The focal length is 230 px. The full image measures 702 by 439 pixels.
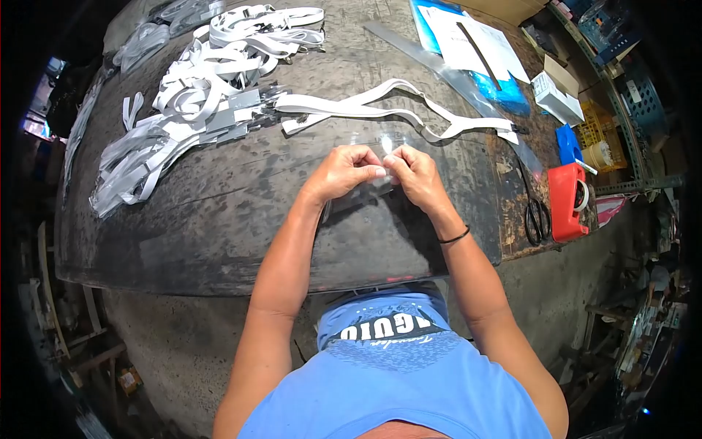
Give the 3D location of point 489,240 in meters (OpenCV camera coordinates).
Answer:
(0.294, 0.037, 0.420)

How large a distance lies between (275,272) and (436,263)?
29.5 cm

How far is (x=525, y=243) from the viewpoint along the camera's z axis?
0.426 meters

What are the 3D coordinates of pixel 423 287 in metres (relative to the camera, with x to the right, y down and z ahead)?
(0.158, 0.144, 0.478)

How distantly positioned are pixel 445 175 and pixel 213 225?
0.486 m

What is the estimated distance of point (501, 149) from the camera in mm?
445

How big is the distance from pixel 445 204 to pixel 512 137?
36.3 cm

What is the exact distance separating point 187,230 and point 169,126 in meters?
0.236

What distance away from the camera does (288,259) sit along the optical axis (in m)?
0.330

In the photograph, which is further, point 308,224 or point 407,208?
point 407,208

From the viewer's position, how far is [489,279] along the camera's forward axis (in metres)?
0.299

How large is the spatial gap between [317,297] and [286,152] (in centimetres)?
34.8

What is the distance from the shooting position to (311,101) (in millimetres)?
415

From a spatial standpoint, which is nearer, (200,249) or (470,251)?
(470,251)

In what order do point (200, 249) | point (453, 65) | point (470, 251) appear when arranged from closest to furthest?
point (470, 251) < point (200, 249) < point (453, 65)

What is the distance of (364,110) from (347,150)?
0.504 feet

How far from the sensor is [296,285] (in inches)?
13.20

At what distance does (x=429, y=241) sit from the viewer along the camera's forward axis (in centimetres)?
41.9

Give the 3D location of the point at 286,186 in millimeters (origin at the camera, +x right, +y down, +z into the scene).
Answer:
(-126, -71, 409)

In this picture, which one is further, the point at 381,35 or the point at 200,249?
the point at 381,35

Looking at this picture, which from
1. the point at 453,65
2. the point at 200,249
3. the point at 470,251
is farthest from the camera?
the point at 453,65

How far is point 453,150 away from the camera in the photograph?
0.435 m

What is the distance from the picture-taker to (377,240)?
41.0 cm
